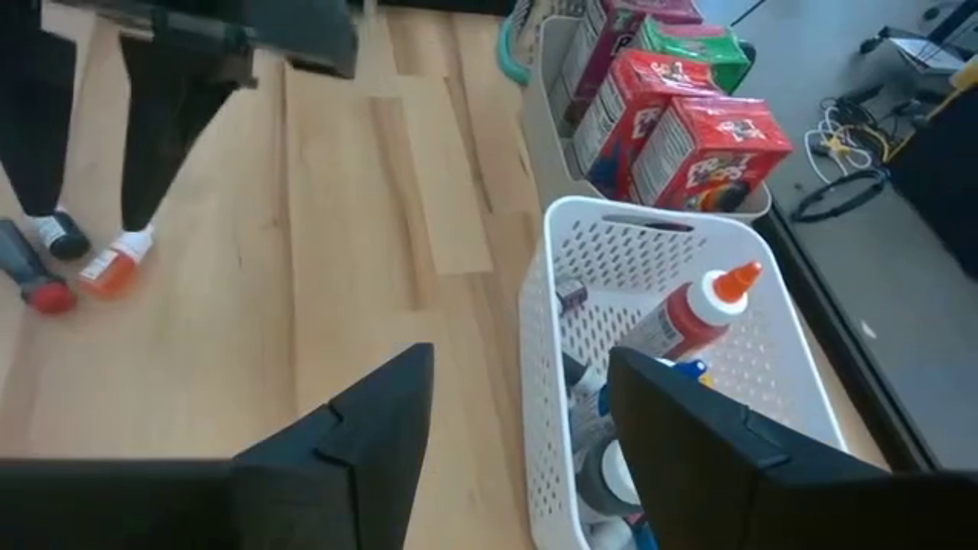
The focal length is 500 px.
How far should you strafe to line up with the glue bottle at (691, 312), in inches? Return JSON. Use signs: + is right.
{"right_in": 4.0}
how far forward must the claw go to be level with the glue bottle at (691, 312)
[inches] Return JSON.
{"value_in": 5.8}
